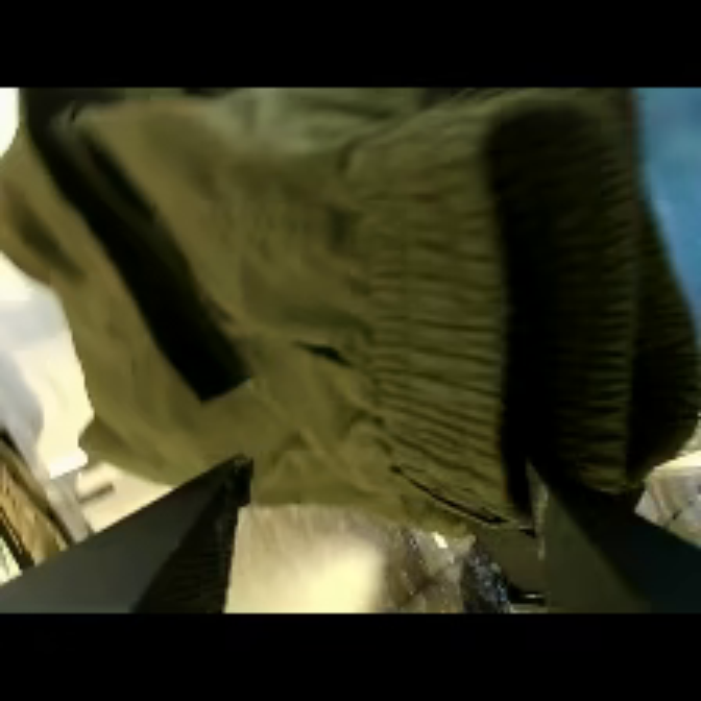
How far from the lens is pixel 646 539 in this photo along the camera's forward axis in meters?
0.119

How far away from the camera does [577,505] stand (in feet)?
0.443

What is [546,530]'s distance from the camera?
148mm

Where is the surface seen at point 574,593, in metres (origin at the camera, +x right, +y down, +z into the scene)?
(0.050, 0.039, 0.135)

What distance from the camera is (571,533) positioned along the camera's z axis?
13.4cm

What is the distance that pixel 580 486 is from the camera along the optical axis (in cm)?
14.4

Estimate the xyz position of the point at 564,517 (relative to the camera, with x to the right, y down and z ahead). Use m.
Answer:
(0.049, 0.025, 0.136)

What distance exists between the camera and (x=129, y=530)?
122 mm

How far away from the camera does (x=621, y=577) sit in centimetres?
11.6

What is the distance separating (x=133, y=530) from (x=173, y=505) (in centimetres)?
1.3

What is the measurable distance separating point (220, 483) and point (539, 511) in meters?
0.067

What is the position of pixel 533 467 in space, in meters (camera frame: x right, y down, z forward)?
(0.048, 0.017, 0.152)

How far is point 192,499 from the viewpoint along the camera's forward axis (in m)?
0.138

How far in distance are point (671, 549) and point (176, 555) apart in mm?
80

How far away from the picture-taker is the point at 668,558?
0.366ft
